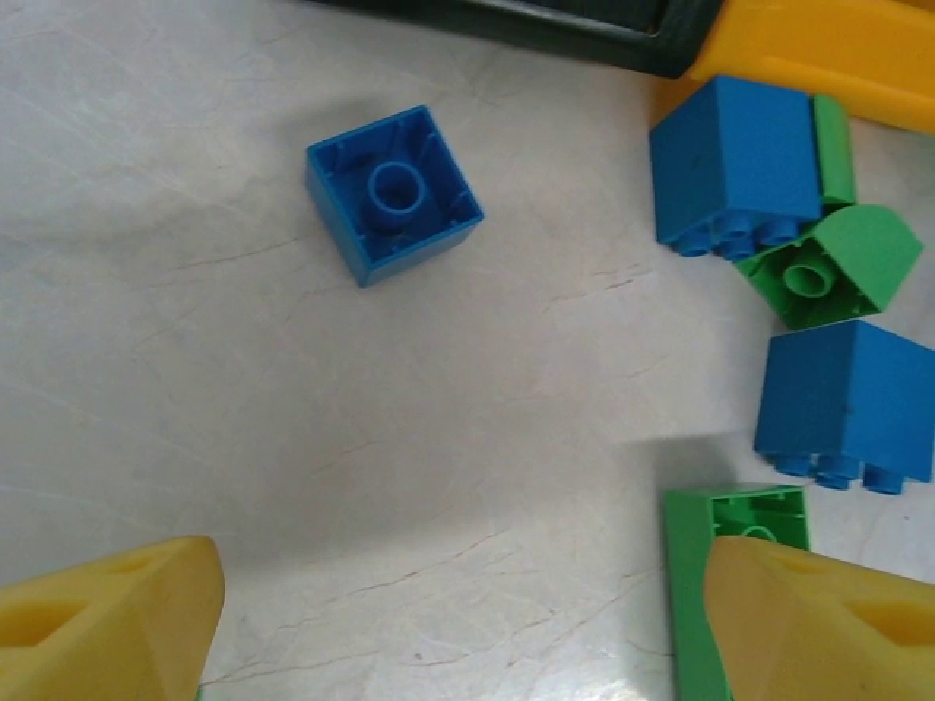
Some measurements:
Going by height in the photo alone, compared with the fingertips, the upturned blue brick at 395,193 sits higher.
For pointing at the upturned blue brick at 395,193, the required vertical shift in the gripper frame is up.
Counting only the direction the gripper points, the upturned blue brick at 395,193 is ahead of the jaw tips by 76 mm.
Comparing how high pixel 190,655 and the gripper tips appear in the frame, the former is lower.
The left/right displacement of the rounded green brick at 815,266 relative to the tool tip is 104 mm to the right.
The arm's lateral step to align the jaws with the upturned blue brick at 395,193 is 16 mm to the left.
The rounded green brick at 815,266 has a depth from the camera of 166 mm.
